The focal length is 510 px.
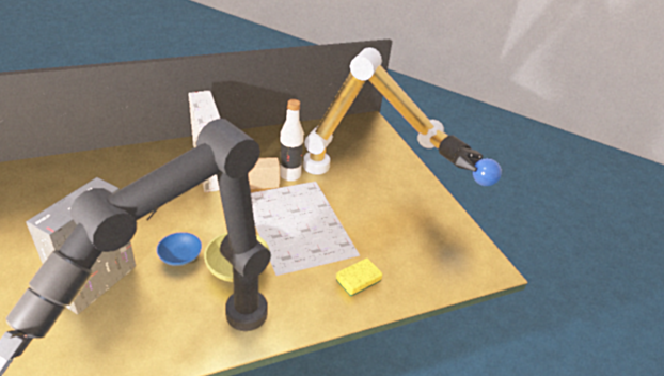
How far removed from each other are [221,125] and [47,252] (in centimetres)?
45.0

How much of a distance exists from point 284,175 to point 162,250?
40.7cm

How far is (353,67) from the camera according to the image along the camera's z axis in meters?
1.221

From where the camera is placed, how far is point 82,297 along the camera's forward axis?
39.85 inches

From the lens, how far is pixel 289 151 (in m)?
1.362

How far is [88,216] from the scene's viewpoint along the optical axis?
27.70 inches

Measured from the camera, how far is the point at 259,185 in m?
1.377

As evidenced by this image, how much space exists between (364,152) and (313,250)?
457 mm

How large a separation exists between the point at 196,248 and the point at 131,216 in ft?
1.521

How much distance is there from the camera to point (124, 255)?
1.080 meters

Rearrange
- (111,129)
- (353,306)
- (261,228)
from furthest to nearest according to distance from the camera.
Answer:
1. (111,129)
2. (261,228)
3. (353,306)

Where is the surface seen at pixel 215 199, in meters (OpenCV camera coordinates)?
(-0.309, 0.030, 1.334)

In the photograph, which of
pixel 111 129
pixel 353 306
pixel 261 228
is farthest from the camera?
pixel 111 129

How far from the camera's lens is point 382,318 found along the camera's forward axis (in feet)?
3.561

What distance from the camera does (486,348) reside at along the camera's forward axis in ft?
6.349

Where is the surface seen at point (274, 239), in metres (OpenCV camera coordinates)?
(-0.140, 0.127, 1.238)

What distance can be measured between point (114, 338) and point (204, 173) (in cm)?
46.4

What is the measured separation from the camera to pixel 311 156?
1.445 metres

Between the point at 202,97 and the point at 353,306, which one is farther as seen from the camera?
the point at 202,97

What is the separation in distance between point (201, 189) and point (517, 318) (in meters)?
1.404

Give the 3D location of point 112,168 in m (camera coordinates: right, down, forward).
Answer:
(-0.609, -0.055, 1.394)
